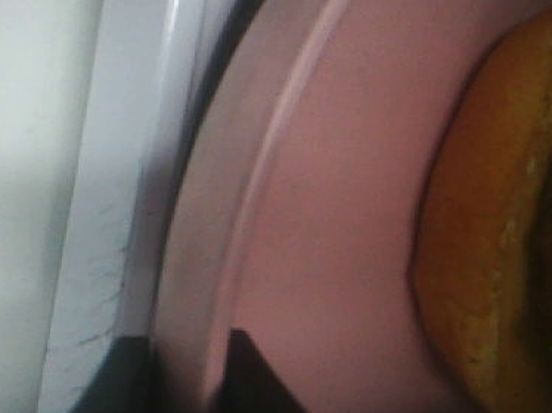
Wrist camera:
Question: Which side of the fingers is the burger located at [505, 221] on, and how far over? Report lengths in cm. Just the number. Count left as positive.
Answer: -7.4

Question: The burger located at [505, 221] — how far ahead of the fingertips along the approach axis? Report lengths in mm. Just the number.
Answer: 48

